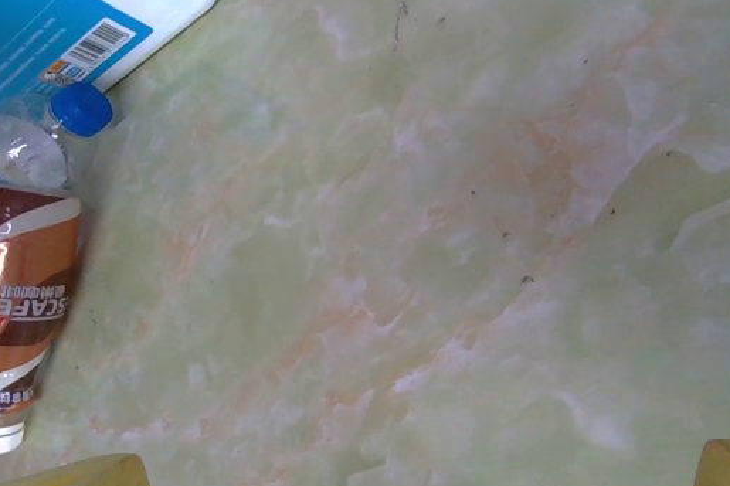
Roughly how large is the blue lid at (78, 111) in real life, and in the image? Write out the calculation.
Actual span ~ 3.1 cm
Edges: (64, 126), (100, 90)
Apparent span = sqrt((100 - 64)**2 + (126 - 90)**2) = 51 px
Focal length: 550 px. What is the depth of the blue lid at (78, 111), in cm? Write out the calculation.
Depth = focal length * actual span / apparent span = 550 * 3.1 / 51 = 33.4 cm
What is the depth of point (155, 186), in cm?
32.8
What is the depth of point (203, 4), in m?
0.320
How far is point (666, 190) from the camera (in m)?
0.179
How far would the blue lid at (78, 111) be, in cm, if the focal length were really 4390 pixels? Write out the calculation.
Depth = focal length * actual span / apparent span = 4390 * 3.1 / 51 = 266.8 cm
